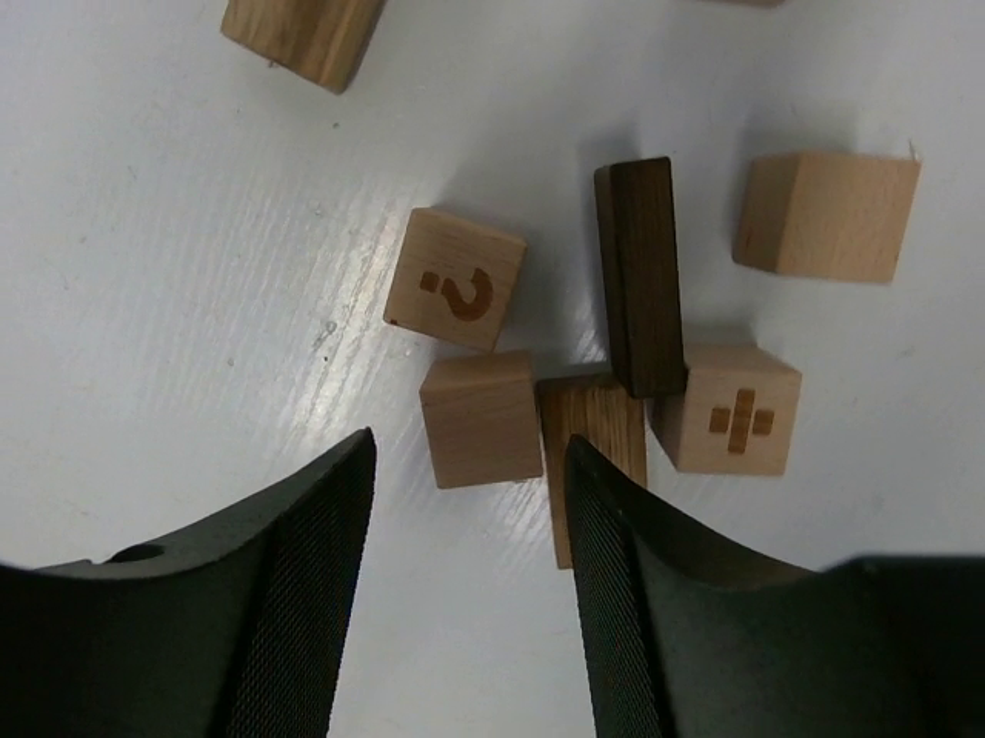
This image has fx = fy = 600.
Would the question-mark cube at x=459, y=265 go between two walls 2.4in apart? yes
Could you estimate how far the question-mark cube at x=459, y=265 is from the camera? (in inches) 5.9
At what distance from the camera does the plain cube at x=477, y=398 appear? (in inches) 6.2
